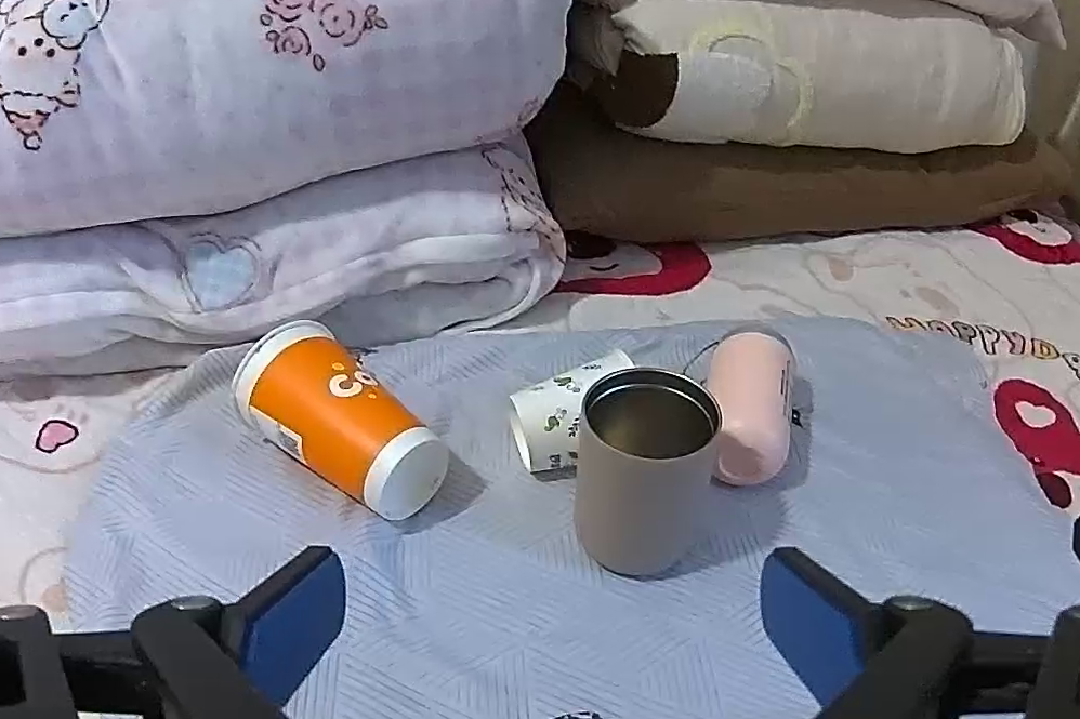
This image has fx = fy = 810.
Swinging the camera right or left would put the orange paper cup located at (x=303, y=389) closer to the centre of view. Which is it?
Answer: left
If the image were rotated by 180 degrees, would the orange paper cup located at (x=303, y=389) lie to the left or right of the small white patterned paper cup located at (x=549, y=409)?
Answer: right
